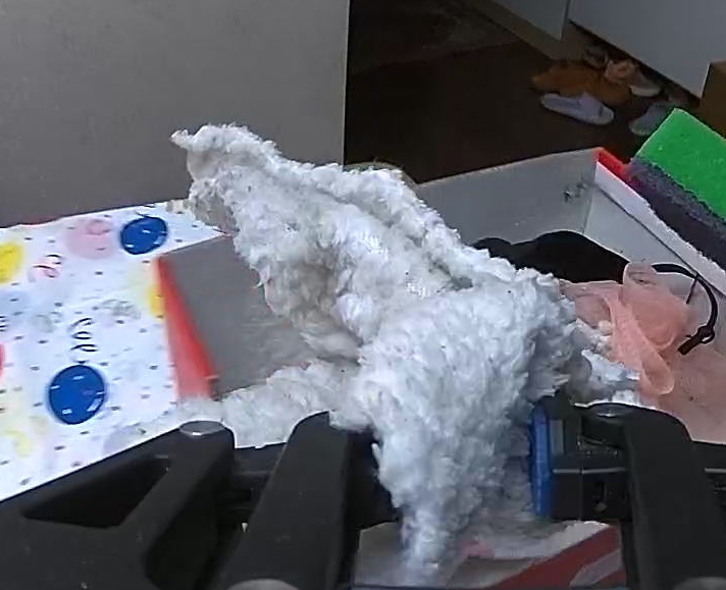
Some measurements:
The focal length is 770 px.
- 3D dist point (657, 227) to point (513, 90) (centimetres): 202.8
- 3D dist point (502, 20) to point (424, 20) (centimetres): 29.7
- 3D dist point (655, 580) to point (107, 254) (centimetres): 48.9
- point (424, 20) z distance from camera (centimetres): 267.0
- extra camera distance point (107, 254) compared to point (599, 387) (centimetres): 38.1
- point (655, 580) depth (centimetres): 6.1
